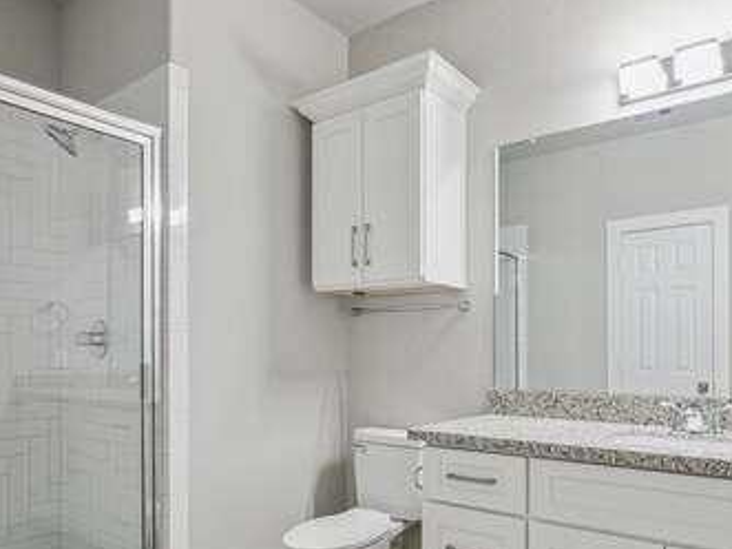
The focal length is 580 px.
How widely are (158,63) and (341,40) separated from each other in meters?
1.00

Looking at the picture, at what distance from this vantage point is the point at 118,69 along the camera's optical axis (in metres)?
2.60

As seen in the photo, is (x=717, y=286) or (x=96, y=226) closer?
(x=717, y=286)

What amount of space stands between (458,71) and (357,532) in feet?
6.17

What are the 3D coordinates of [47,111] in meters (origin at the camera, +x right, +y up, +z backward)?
(-1.03, 0.51, -2.12)

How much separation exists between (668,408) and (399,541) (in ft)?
4.23

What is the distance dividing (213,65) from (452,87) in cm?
94

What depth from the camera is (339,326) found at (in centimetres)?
286

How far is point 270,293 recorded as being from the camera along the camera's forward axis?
257 centimetres

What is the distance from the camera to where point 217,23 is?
99.0 inches

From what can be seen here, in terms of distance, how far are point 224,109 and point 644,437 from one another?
2.00 metres

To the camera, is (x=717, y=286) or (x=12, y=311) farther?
(x=12, y=311)

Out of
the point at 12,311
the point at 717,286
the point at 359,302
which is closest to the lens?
the point at 717,286

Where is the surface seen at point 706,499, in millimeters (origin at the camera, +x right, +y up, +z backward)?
(799, -525, -1234)

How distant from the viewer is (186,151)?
92.9 inches

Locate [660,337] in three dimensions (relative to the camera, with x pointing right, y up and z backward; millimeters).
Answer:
(1010, -219, -1882)

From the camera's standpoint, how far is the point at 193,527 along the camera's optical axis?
2.16m

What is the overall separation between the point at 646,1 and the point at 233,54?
1.59 m

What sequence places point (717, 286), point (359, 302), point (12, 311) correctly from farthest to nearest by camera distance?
point (359, 302) > point (12, 311) > point (717, 286)

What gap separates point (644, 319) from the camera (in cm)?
192

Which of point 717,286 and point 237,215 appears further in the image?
point 237,215

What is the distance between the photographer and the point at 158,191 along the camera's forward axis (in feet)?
7.55

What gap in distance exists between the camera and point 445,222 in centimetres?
235
